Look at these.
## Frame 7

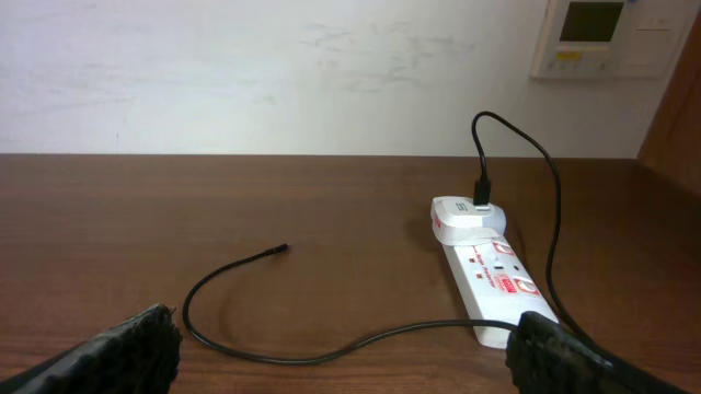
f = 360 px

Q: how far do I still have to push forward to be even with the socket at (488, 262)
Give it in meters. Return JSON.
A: {"result_m": 0.211}
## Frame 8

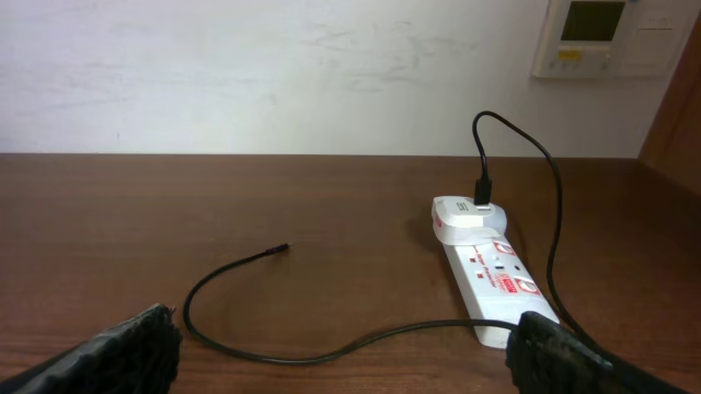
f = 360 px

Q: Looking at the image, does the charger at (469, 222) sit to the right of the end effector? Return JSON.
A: {"result": true}
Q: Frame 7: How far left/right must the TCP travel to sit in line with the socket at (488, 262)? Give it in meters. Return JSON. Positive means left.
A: {"left_m": -0.134}
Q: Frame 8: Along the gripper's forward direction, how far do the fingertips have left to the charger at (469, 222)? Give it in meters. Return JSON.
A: {"result_m": 0.242}
